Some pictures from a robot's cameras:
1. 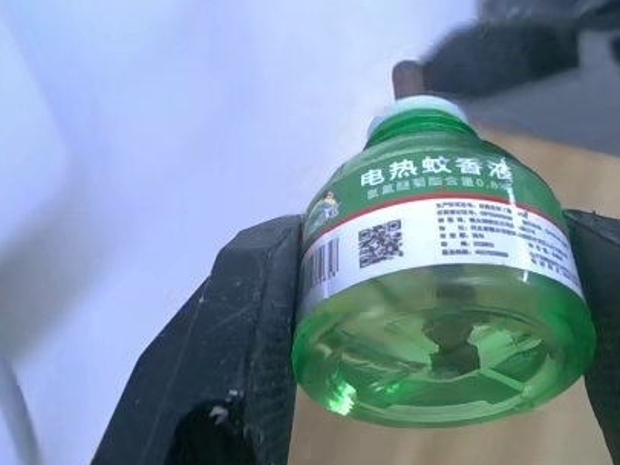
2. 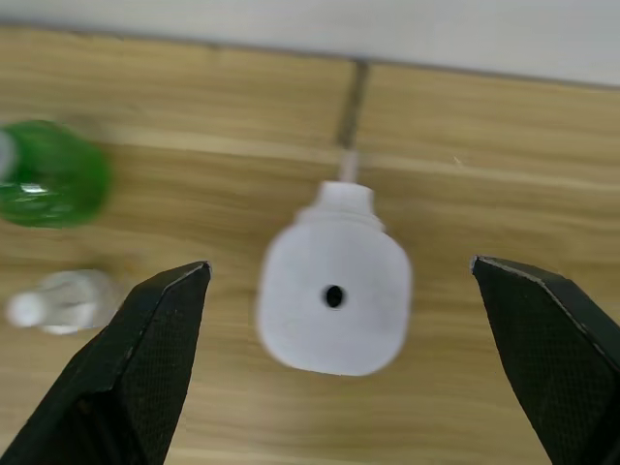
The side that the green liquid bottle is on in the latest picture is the left.
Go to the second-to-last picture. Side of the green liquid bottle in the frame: right.
